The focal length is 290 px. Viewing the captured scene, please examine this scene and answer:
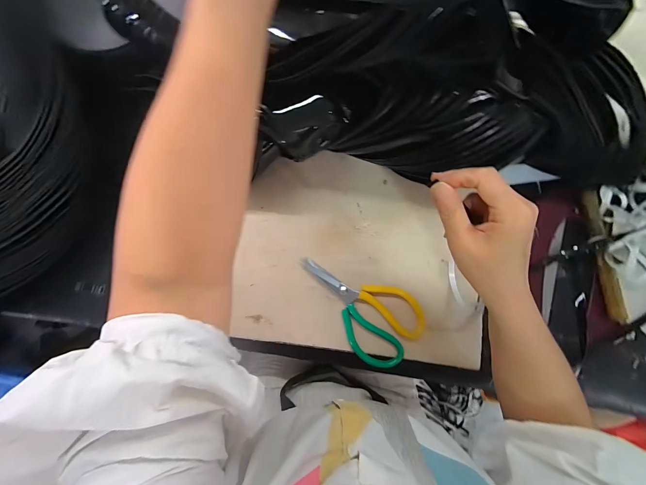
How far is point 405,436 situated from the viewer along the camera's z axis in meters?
0.30

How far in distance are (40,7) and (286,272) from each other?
1.373 ft

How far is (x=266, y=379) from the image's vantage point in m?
0.49

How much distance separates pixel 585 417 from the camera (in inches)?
11.48

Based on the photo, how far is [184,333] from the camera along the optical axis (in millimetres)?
183

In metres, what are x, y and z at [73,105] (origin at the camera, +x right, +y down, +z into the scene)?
(-0.307, -0.169, 0.353)

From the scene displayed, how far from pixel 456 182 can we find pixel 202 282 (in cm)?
21.8

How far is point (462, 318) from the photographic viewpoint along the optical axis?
410mm

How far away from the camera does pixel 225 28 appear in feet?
0.54

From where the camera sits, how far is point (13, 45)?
1.068 feet

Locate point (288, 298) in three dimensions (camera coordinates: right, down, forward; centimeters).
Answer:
(-5.0, 8.0, 41.5)

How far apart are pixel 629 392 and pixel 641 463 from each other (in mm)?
312

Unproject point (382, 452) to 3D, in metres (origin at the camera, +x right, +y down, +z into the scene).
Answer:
(0.058, 0.205, 0.280)

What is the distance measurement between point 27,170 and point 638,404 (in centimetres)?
92.1

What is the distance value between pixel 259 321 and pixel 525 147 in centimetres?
43.7

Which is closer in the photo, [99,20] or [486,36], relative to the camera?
[486,36]

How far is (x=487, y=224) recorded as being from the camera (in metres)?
0.24

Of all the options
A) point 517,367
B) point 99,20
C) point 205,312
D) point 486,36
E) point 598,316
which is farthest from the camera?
point 598,316

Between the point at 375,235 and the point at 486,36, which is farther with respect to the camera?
the point at 375,235

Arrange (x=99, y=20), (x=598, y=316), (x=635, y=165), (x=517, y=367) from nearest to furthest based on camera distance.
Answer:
1. (x=517, y=367)
2. (x=99, y=20)
3. (x=635, y=165)
4. (x=598, y=316)

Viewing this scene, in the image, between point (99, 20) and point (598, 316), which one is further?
point (598, 316)

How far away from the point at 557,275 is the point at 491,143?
0.26m

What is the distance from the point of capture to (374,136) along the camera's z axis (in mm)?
378
